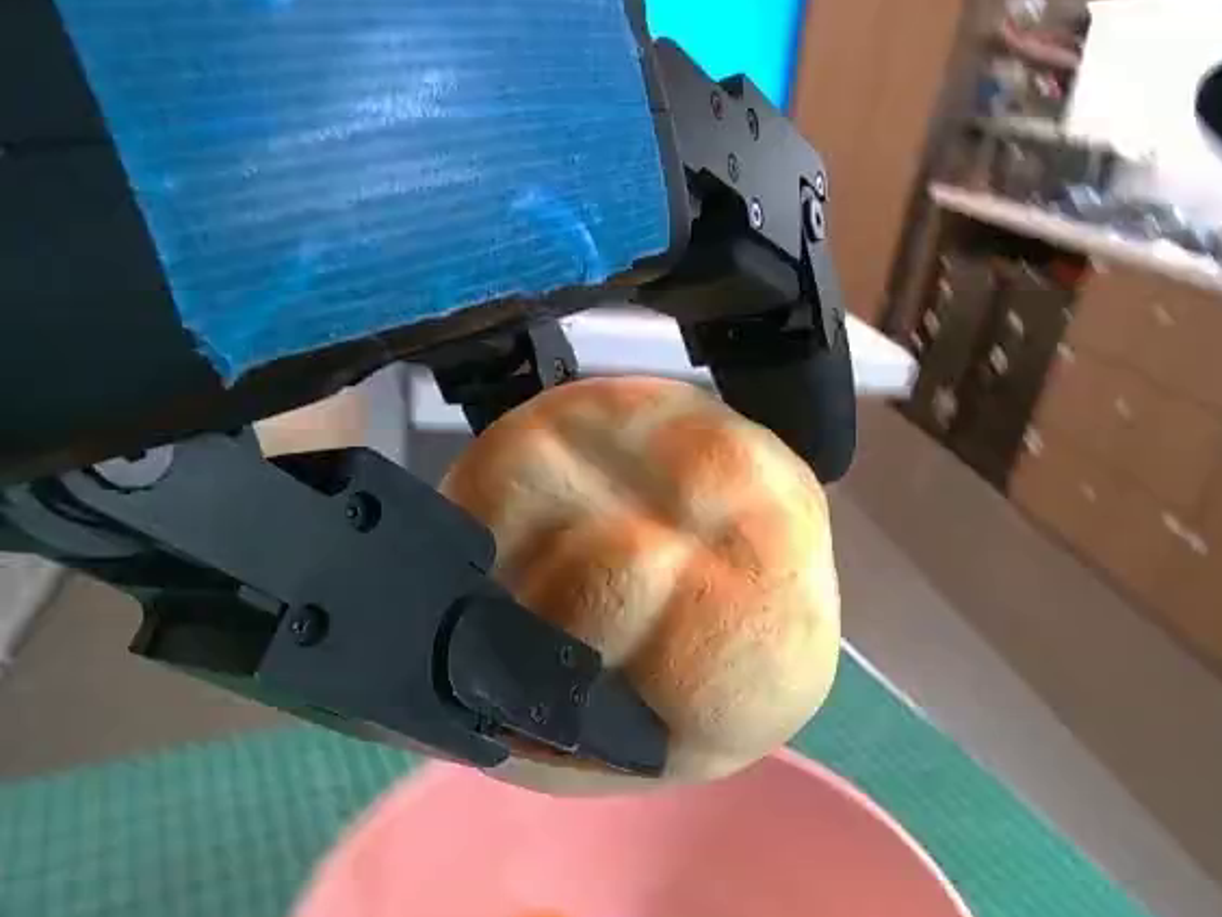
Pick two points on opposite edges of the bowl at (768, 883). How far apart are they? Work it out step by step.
Real span ~ 19.4 cm
Opposite edges: (308, 884), (950, 884)
Span in pixels = 950 - 308 = 642 px
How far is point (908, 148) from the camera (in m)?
3.221
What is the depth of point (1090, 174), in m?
2.848
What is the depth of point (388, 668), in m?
0.085
